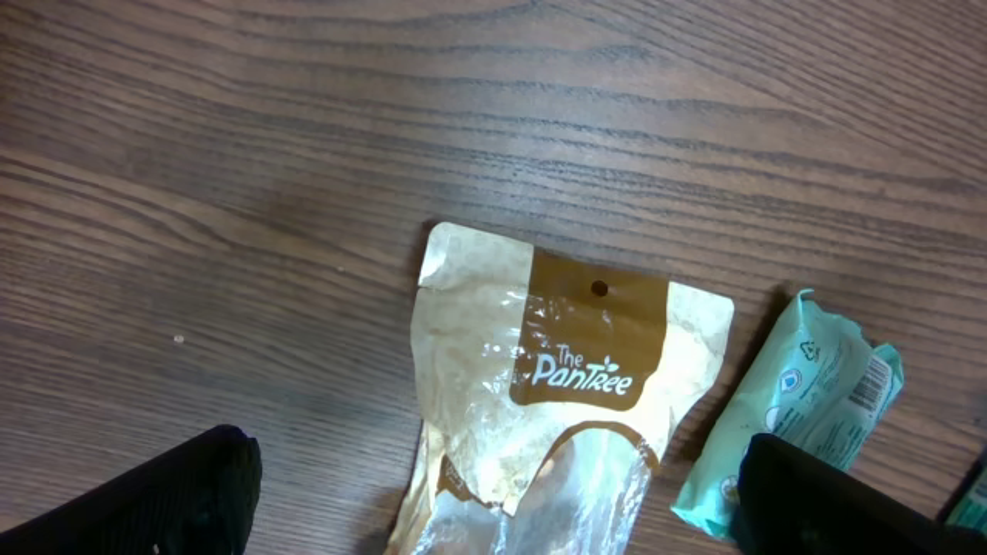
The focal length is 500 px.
To help someone find the teal packet seen at x=821, y=386, should I tell them to look left of the tan pouch in the image?
Answer: no
To get the teal packet seen at x=821, y=386 out of the picture by the longest sideways route, do I slide it right or left?
Answer: left
